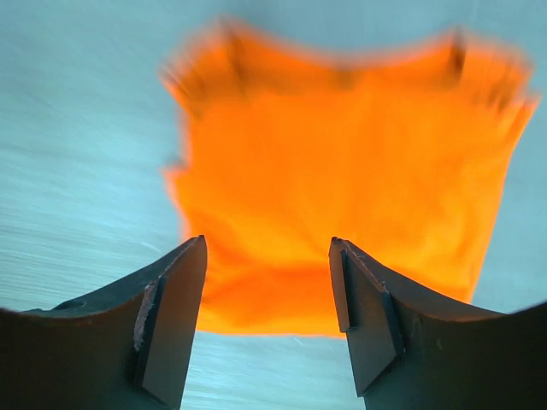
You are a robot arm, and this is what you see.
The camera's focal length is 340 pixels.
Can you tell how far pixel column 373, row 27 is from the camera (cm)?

roughly 20.2 centimetres

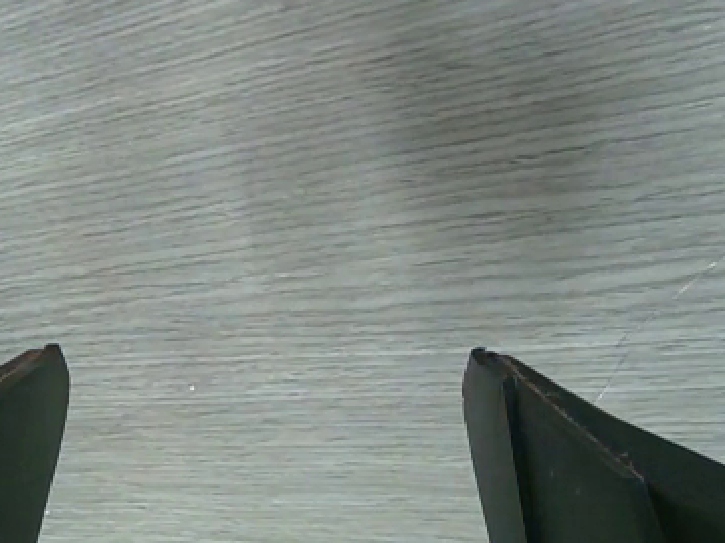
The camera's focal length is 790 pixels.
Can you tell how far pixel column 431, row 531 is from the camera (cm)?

roughly 23.7 centimetres

